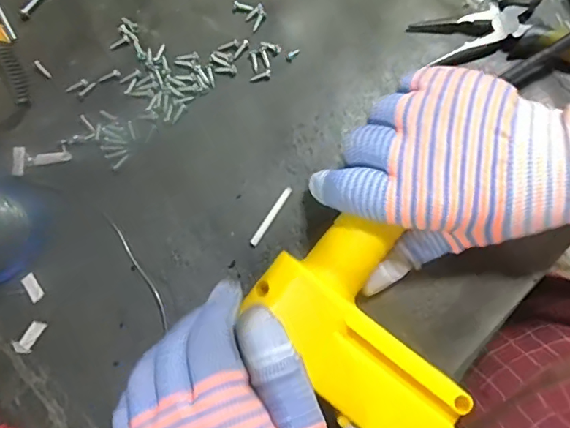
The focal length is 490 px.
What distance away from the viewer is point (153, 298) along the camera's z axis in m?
0.29

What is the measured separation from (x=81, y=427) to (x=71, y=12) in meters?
0.26

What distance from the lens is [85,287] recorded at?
0.961ft

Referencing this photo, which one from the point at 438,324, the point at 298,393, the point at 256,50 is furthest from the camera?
the point at 256,50

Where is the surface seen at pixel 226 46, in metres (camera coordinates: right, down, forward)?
(-0.038, -0.109, 0.313)

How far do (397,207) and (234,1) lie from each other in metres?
0.18

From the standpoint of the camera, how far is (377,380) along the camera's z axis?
234 mm

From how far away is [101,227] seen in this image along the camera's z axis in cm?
29.8

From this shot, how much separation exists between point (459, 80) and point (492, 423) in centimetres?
20.7

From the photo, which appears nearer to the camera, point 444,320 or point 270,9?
point 444,320

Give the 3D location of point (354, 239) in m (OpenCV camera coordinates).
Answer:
(0.036, 0.013, 0.249)

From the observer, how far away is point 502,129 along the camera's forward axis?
0.23 m

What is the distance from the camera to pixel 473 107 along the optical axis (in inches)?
9.05

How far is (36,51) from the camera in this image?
32.0 cm

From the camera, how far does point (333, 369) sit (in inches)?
9.21

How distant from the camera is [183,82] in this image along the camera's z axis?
310 mm

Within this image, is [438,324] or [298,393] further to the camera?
[438,324]

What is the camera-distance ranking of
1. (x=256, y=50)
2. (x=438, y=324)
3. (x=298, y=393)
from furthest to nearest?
(x=256, y=50), (x=438, y=324), (x=298, y=393)

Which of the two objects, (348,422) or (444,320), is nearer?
(348,422)

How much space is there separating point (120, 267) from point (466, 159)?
0.668 ft

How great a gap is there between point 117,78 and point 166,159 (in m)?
0.06

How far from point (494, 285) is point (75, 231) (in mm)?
253

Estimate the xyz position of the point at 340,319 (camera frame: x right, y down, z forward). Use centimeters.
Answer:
(2.7, 5.1, 23.7)
